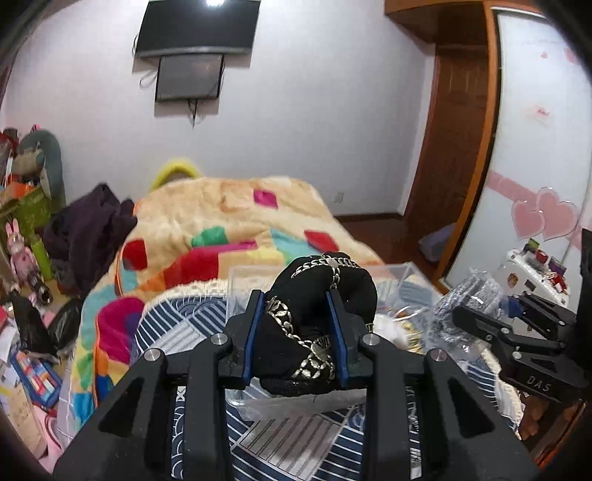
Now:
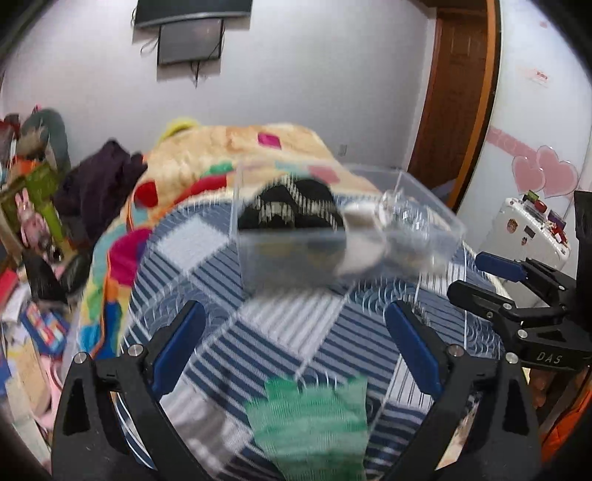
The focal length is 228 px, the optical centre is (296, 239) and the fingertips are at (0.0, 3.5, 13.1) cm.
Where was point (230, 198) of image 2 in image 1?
[223, 291]
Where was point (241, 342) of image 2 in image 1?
[243, 466]
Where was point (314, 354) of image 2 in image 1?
[311, 476]
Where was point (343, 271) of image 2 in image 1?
[343, 402]
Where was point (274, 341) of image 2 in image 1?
[273, 466]
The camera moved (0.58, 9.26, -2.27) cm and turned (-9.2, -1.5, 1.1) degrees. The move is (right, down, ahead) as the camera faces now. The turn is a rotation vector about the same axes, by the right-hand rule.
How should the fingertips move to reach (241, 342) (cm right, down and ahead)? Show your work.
Match in image 1: (243, 466)
Lens distortion: too large to triangulate
Estimated depth ≈ 17.1 cm
Right of the camera ≈ -4.6 cm
Down from the camera ≈ 8.5 cm
From the fingertips = (right, down, depth) − fingertips = (-4.6, 8.5, 17.1) − (0.0, 3.5, 13.1) = (-4.6, 5.0, 4.0) cm
Between the fingers? no
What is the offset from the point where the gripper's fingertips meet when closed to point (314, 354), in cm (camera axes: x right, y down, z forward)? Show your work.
Match in image 1: (311, 476)
Lens distortion: too large to triangulate
Estimated depth ≈ 16.9 cm
Right of the camera ≈ 1.4 cm
Down from the camera ≈ 9.4 cm
From the fingertips = (right, down, depth) − fingertips = (1.4, 9.4, 16.9) − (0.0, 3.5, 13.1) = (1.4, 5.9, 3.8) cm
Between the fingers? no
